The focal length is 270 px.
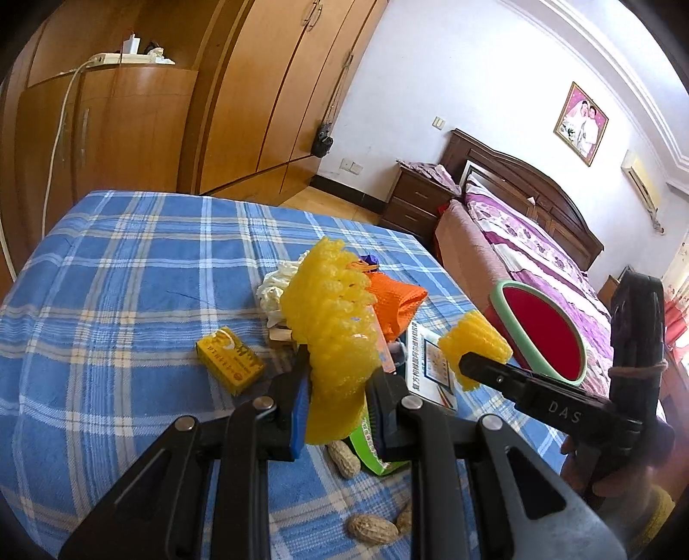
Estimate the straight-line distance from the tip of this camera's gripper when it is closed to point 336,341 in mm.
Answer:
36

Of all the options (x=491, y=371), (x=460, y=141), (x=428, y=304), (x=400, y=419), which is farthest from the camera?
(x=460, y=141)

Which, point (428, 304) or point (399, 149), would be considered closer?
point (428, 304)

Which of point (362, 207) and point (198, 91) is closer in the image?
point (198, 91)

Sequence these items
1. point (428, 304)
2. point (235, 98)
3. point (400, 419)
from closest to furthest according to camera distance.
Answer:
point (400, 419) < point (428, 304) < point (235, 98)

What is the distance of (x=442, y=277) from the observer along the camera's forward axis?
0.394m

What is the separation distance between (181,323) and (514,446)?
20.3 centimetres

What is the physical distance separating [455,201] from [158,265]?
191.2 cm

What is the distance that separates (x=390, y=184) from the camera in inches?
82.63

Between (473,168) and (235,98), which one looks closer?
(235,98)

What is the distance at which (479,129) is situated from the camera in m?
1.671

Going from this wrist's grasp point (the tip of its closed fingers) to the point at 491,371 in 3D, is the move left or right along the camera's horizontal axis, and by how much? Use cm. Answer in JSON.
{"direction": "right", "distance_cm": 10.2}

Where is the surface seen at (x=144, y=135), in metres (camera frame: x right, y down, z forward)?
(-0.502, -0.382, 0.452)

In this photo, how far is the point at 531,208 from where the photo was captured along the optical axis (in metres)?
1.800

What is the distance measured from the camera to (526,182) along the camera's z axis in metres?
1.747

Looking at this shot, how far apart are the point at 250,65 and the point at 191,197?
626 mm

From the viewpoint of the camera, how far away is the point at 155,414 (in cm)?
11.2

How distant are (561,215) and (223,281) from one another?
9.074ft

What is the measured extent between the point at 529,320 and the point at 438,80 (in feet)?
6.728

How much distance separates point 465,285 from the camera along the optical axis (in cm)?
110.3

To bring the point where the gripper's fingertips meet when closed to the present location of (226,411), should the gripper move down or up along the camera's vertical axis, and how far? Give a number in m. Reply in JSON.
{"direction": "down", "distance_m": 0.041}

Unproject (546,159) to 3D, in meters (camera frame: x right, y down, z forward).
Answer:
(1.816, -1.108, 1.612)

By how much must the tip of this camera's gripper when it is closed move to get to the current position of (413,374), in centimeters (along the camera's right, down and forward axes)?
(5.2, 2.9, 4.6)

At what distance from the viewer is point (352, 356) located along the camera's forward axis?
94 mm

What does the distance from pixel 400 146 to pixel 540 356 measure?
2.061 meters

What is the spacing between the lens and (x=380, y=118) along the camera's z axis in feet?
5.939

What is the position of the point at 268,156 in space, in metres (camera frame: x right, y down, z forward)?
(-0.335, -0.598, 1.095)
